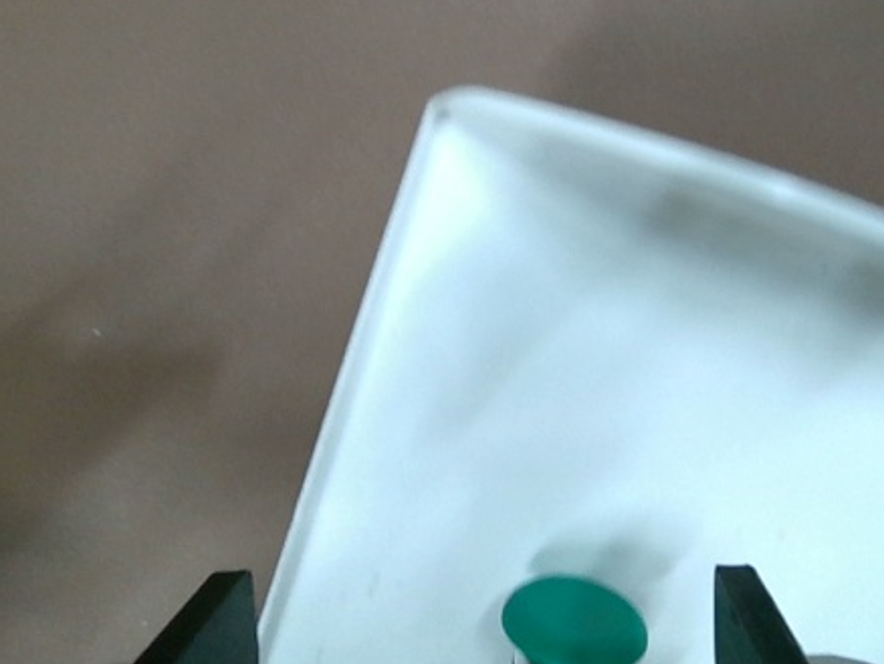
the green button distance along gripper axis ... 3.1cm
the green button lateral position vs fingertips ... 2.1cm right
the green button vertical misalignment, end effector frame ... 2.8cm down
